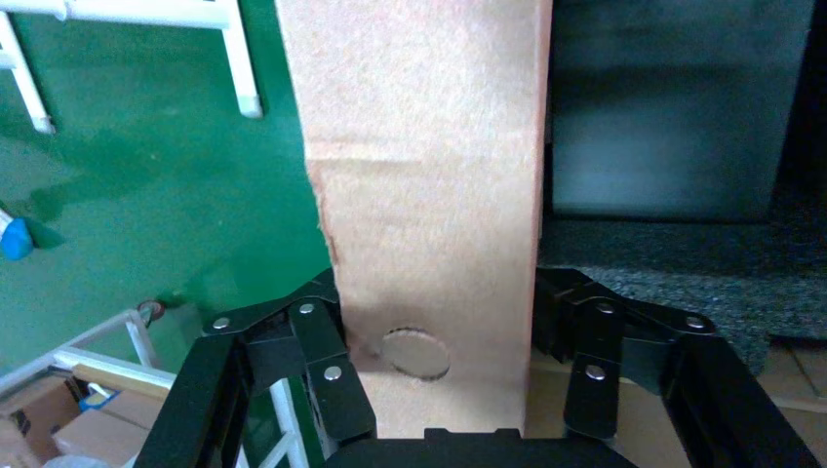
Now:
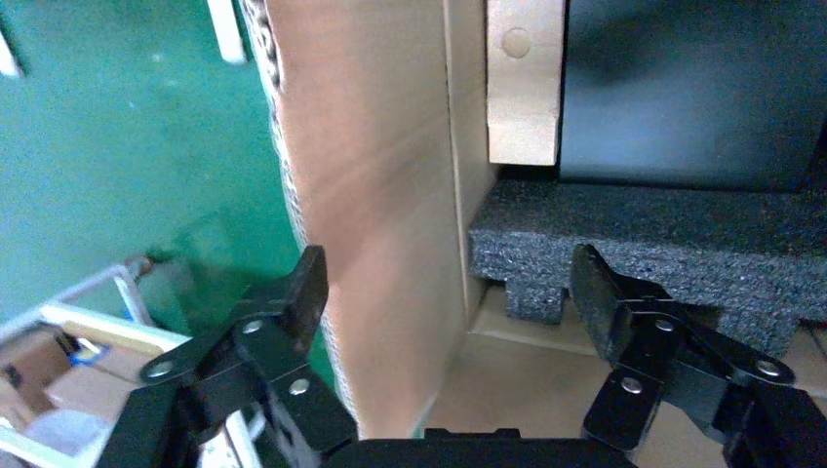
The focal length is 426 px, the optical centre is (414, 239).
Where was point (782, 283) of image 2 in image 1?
[750, 302]
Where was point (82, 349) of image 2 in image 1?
[92, 394]
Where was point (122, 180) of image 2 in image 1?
[138, 227]
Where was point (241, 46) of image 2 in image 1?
[257, 101]
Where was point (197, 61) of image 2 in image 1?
[216, 116]
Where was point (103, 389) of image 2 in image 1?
[112, 433]
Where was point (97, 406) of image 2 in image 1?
[105, 450]
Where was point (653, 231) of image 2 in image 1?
[636, 259]
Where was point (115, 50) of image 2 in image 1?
[140, 107]
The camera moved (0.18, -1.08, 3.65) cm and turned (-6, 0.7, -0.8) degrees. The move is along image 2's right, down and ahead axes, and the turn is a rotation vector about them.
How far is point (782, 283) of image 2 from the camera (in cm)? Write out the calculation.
Match in image 1: (750, 302)
Lens distortion: small
Without the rotation = (750, 302) rotated by (6, -0.7, 0.8) degrees = (738, 261)
Disparity in x = 738 − 782 = -44 px
Pixels from centre = 738 − 414 = 324 px
Depth = (focal length × move right − pixels from centre × move ahead) ÷ disparity = (426 × 0.18 − 324 × 3.65) ÷ (-44) = (76.68 − 1182.6) ÷ (-44) = -1105.92 ÷ (-44) = 25.1 cm
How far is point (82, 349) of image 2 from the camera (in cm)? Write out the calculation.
Match in image 1: (92, 394)
Lens distortion: small
Without the rotation = (92, 394) rotated by (6, -0.7, 0.8) degrees = (92, 342)
Disparity in x = 92 − 82 = 10 px
Pixels from centre = 92 − 414 = -322 px
Depth = (focal length × move right − pixels from centre × move ahead) ÷ disparity = (426 × 0.18 − (-322) × 3.65) ÷ 10 = (76.68 − (-1175.3)) ÷ 10 = 1251.98 ÷ 10 = 125.2 cm
